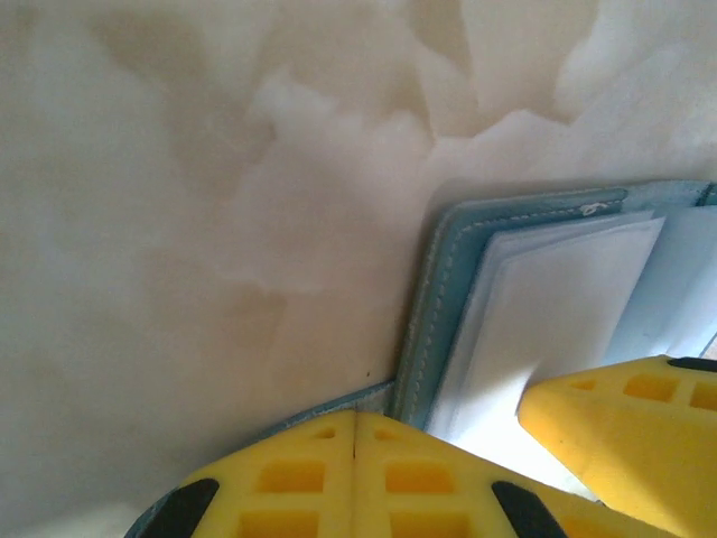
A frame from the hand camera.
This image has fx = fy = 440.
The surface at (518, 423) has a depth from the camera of 126 mm.
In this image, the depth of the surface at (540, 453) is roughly 151 mm.
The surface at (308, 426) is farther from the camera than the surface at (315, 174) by 22 mm.
